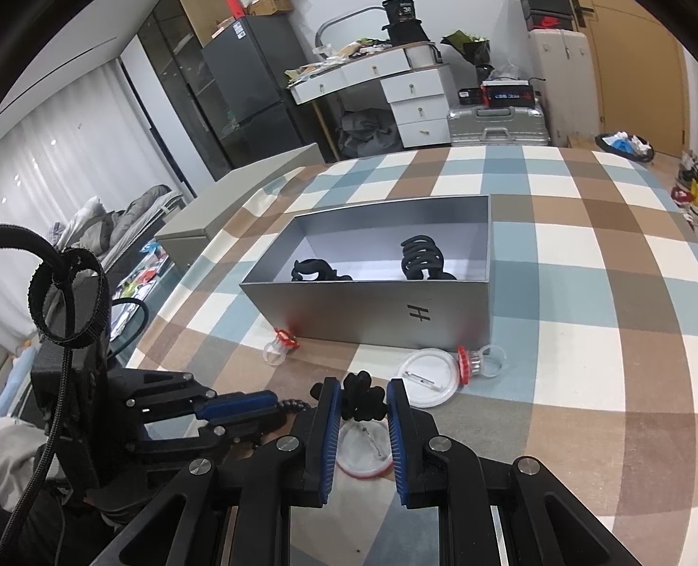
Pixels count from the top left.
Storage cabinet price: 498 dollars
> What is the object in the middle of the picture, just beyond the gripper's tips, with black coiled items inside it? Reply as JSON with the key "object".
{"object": "open grey box"}
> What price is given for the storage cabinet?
The storage cabinet is priced at 498 dollars.
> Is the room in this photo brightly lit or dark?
Brightly lit
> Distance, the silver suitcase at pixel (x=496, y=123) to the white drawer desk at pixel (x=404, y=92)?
22.2 inches
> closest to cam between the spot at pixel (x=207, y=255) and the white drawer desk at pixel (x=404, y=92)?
the spot at pixel (x=207, y=255)
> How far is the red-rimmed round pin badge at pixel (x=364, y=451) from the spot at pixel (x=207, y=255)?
16.1 inches
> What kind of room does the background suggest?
A lived-in room or bedroom
